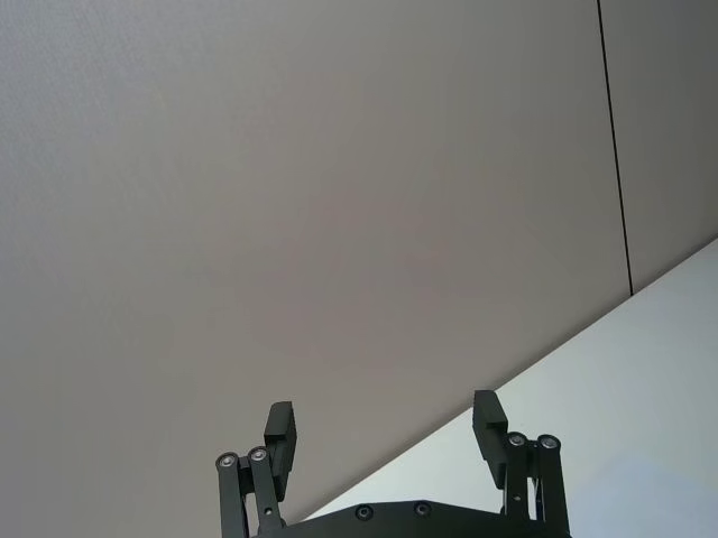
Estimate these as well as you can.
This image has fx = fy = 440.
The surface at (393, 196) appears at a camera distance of 366mm.
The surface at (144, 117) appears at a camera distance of 265mm.
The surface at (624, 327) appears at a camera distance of 451mm.
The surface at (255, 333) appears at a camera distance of 326mm.
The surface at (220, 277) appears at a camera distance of 305mm.
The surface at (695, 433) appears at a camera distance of 329mm.
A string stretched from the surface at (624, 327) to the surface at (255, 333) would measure 372mm.
